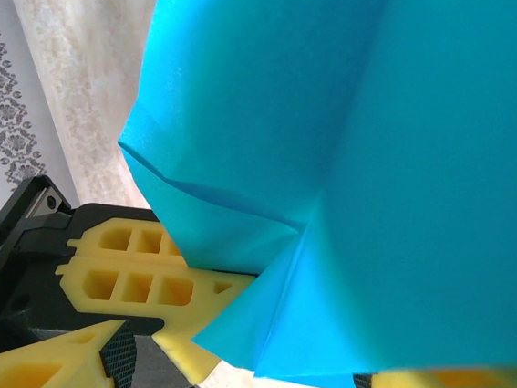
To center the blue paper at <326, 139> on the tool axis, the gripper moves 0.019 m right and 0.050 m up.
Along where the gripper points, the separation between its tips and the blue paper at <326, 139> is 0.011 m.
